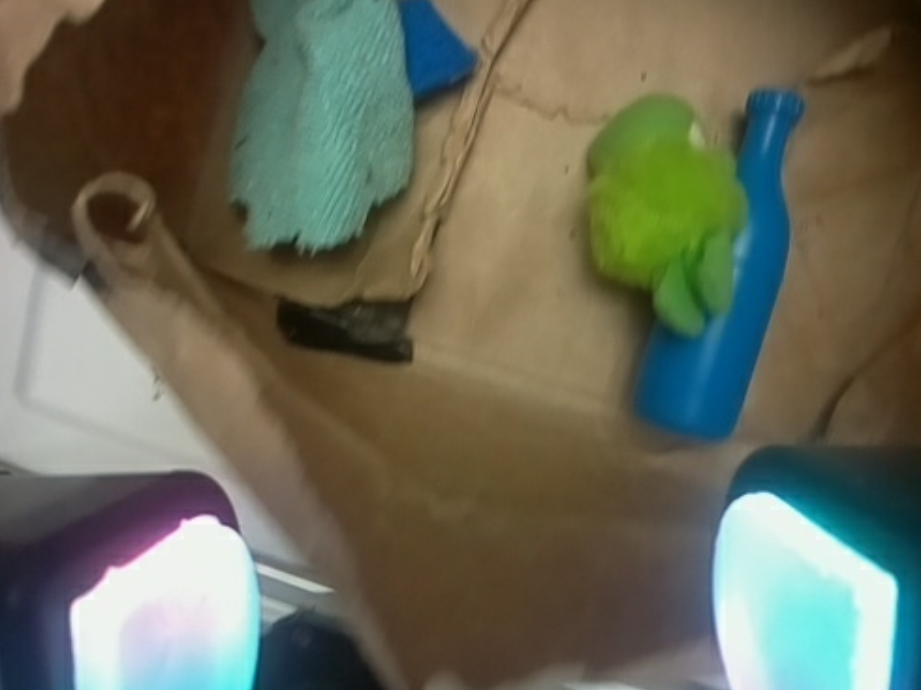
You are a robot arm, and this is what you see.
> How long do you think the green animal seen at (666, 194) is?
approx. 0.070 m
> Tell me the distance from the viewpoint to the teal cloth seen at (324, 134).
approx. 0.170 m
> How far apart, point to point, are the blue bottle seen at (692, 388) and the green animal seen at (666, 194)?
approx. 0.058 m
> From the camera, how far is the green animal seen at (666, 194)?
approx. 0.172 m
